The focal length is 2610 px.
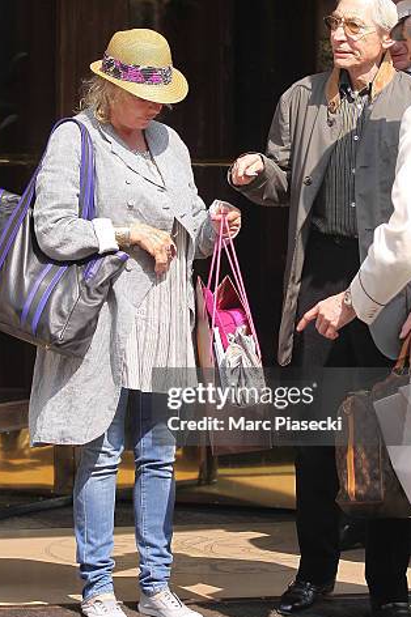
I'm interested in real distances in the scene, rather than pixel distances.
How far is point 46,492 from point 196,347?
2.87m

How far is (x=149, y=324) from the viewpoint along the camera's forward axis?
7695 millimetres

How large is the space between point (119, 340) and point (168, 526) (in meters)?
0.66

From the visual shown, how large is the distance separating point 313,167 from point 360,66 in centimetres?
34

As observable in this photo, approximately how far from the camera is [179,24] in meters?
10.7

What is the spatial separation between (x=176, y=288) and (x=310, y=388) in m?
0.82

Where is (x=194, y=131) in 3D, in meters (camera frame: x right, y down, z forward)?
(-0.05, -0.73, 10.80)

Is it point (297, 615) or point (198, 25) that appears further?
point (198, 25)

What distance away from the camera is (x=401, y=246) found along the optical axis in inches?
260

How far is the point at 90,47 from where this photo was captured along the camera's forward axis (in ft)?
34.5

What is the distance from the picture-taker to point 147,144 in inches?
311

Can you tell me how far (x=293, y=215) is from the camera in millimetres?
7912

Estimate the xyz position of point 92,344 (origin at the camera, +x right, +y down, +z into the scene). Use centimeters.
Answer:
(-33, 10, 751)

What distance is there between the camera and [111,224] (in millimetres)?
7488

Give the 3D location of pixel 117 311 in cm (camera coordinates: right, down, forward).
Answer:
(-25, 1, 753)

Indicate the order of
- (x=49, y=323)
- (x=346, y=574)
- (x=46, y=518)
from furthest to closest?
1. (x=46, y=518)
2. (x=346, y=574)
3. (x=49, y=323)

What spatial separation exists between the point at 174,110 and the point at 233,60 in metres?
0.32

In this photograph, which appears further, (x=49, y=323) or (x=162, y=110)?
(x=162, y=110)

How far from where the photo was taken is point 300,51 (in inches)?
418

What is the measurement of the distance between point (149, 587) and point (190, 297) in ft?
2.90

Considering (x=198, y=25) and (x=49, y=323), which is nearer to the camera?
(x=49, y=323)

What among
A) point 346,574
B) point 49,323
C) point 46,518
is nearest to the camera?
point 49,323

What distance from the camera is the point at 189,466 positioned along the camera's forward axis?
10809 millimetres
